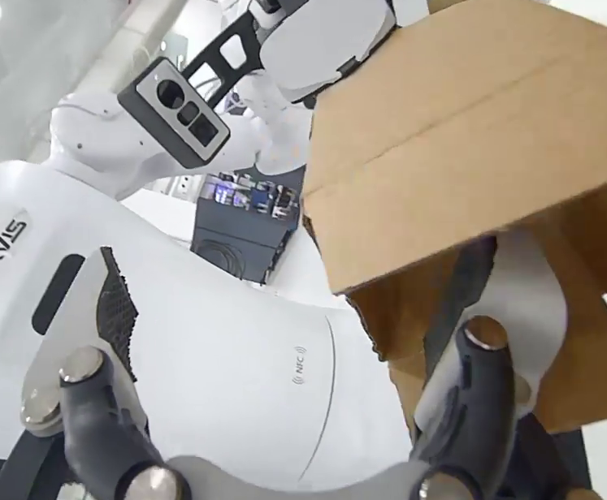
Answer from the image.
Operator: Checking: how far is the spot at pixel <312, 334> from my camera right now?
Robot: Depth: 17.0 in.
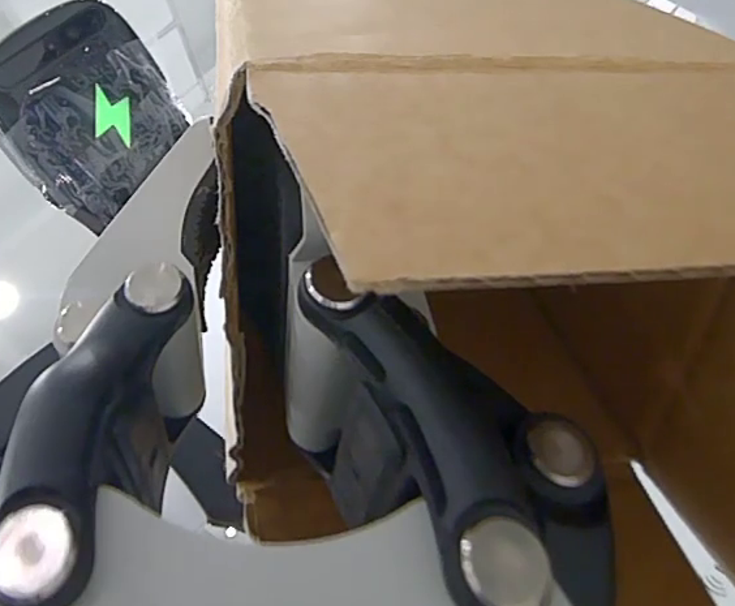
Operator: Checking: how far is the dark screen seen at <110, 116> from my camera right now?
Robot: Depth: 18.1 in.
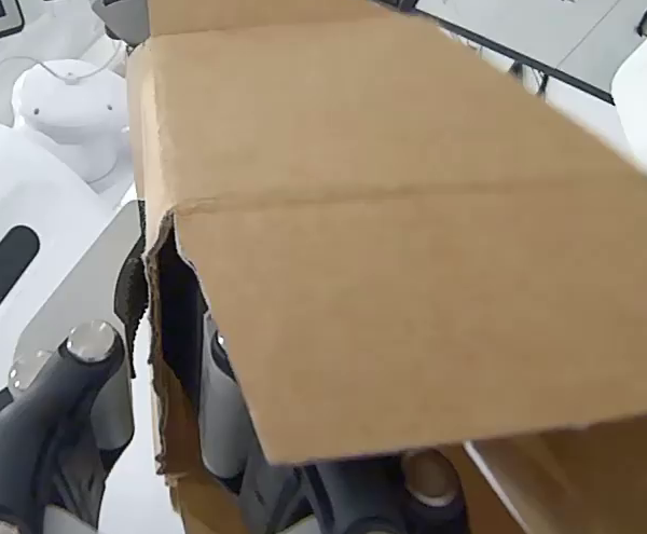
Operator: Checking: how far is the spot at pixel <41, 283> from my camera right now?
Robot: Depth: 12.3 in.
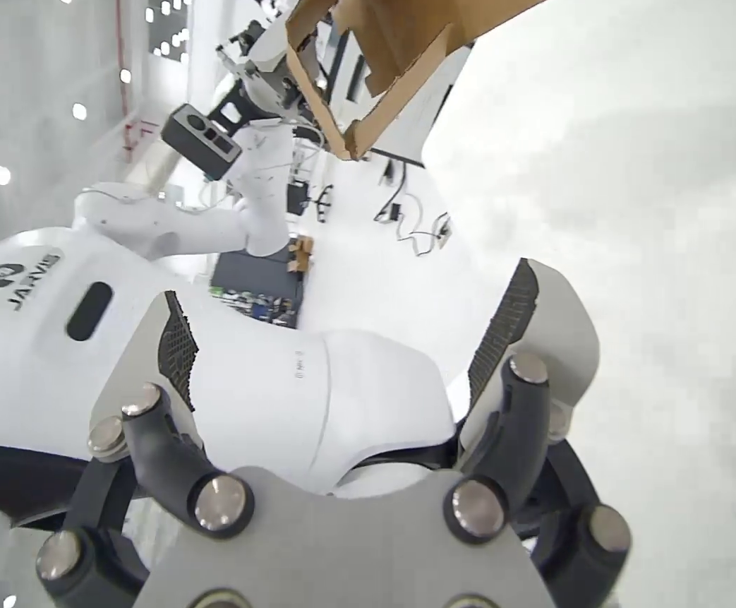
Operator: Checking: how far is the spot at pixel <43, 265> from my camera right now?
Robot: Depth: 12.2 in.
